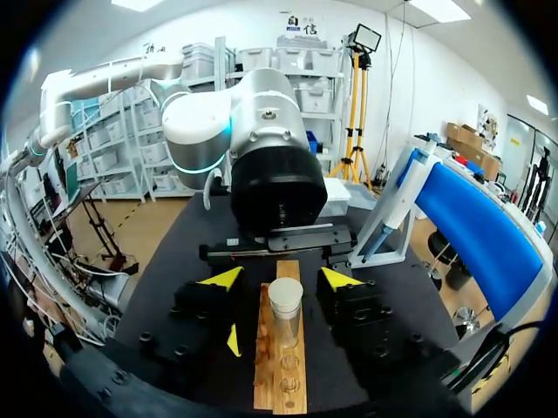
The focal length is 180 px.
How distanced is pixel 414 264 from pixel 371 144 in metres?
2.28

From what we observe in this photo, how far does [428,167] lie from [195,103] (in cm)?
32.4

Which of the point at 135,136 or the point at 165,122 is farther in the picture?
the point at 135,136

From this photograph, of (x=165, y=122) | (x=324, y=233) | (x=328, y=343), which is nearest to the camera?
(x=324, y=233)

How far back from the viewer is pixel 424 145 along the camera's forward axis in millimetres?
1593

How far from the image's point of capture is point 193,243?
17.15 inches

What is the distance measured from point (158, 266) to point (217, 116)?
37.5 centimetres

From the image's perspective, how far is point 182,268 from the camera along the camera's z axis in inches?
14.22

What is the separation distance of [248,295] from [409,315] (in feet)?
1.06

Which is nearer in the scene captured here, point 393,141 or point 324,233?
point 324,233

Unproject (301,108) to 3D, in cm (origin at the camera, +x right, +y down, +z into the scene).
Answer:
(16.9, -87.7, 153.1)

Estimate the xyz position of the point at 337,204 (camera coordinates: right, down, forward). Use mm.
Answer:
(158, 2, 513)

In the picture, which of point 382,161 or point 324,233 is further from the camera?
point 382,161

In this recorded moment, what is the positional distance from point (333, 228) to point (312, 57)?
177.3 cm

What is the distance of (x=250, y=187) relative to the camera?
4.09 inches

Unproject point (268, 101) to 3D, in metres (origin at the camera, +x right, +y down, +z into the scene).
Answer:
(-0.017, -0.122, 0.195)

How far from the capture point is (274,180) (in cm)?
10.1

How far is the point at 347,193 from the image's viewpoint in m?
0.52

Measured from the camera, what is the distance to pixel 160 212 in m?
1.86

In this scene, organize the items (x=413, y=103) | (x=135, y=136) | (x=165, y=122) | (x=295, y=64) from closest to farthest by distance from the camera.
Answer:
(x=165, y=122), (x=295, y=64), (x=135, y=136), (x=413, y=103)

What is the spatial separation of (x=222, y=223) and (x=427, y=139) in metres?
2.31

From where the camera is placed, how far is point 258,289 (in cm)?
33.4

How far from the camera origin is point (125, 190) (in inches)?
80.11
